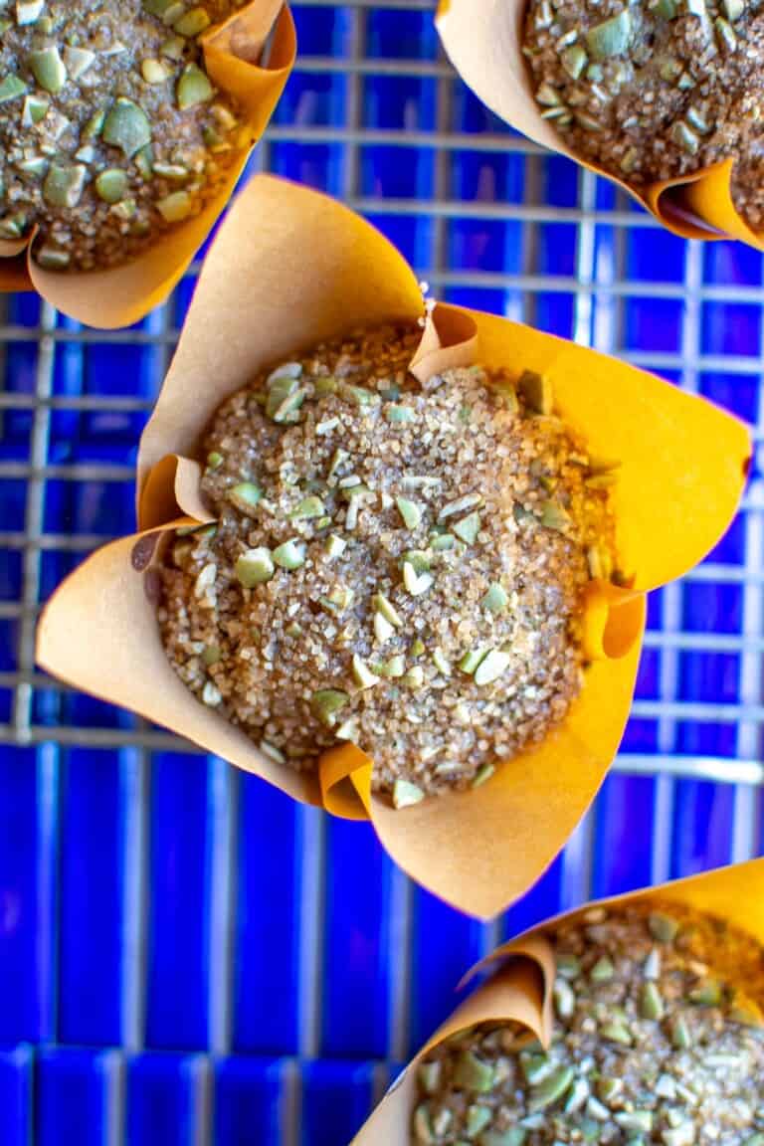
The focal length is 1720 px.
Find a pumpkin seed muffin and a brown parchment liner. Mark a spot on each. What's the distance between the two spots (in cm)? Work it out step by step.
Pumpkin seed muffin: pixel (390, 563), depth ≈ 27.8 cm
Brown parchment liner: pixel (605, 399), depth ≈ 27.7 cm
Offset across the image ≈ 4.4 cm
Depth offset = 27.8 − 27.7 = 0.1 cm
Straight-line distance = √(offset across the image² + depth offset²) = √(4.4² + 0.1²) = 4.4 cm
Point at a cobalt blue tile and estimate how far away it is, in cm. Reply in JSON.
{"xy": [91, 899], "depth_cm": 32.0}
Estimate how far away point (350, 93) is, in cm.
31.8
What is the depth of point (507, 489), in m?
0.280
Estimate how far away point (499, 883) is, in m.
0.277
